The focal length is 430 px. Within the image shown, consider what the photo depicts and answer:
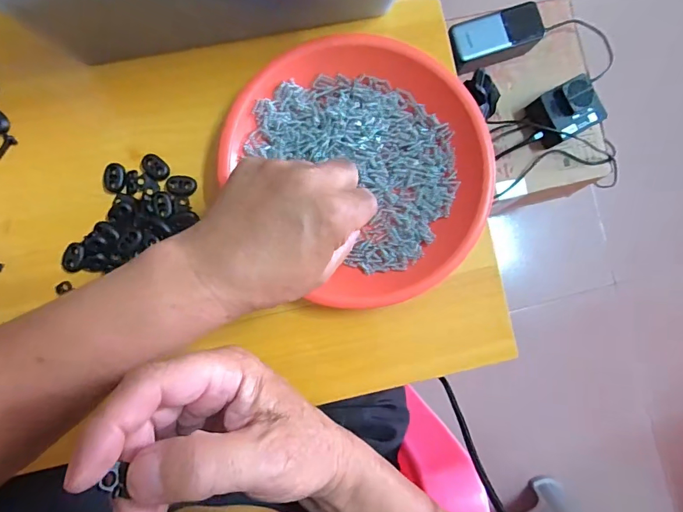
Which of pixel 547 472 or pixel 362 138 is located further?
pixel 547 472

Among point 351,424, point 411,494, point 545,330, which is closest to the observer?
point 411,494

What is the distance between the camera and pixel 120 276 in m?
0.232

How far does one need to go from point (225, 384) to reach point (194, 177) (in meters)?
0.182

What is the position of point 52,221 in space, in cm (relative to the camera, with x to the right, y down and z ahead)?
(-21.5, -2.6, 32.0)

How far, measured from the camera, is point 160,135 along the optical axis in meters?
0.330

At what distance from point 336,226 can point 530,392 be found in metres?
0.819

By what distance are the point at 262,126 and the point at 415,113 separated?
11.8 centimetres

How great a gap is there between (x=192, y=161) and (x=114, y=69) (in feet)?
0.315

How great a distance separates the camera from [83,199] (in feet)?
1.048

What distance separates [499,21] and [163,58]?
1.524 ft

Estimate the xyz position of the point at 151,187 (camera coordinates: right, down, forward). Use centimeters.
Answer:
(-14.3, -5.2, 32.3)

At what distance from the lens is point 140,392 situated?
0.571 ft

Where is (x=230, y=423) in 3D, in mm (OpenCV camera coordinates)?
(-53, 80, 204)

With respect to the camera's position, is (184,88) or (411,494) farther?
(184,88)

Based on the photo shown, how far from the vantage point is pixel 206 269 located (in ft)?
0.771

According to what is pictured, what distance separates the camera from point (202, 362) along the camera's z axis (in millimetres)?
197

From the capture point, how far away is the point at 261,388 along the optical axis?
209mm

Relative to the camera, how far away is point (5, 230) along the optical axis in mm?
318

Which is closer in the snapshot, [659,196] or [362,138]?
[362,138]

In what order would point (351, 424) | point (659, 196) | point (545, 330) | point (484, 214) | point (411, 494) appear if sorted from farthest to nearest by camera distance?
point (659, 196) → point (545, 330) → point (351, 424) → point (484, 214) → point (411, 494)

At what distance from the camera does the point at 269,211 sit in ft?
0.787

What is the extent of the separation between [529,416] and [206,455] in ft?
2.914
